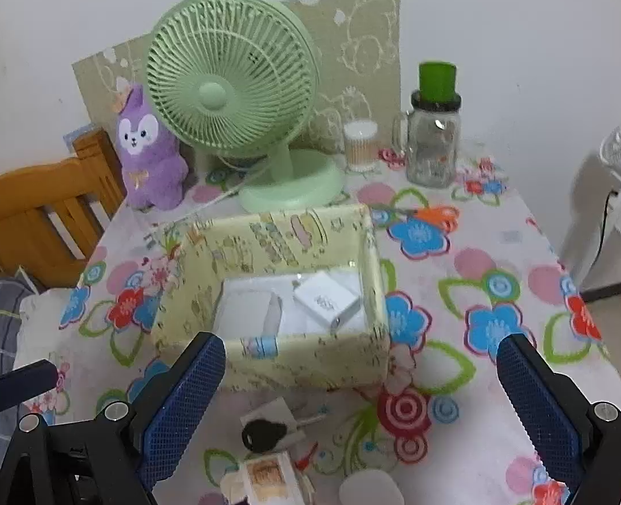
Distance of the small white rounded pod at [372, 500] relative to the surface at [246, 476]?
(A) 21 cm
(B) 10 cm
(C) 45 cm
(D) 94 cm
(B)
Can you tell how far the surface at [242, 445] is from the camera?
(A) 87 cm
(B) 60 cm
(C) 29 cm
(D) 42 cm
(C)
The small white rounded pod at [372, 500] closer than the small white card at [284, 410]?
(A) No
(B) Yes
(B)
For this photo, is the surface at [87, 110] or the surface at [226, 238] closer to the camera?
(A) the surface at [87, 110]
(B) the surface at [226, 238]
(B)
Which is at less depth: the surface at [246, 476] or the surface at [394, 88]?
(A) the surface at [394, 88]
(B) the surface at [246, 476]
(B)
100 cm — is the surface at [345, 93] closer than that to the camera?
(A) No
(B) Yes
(B)
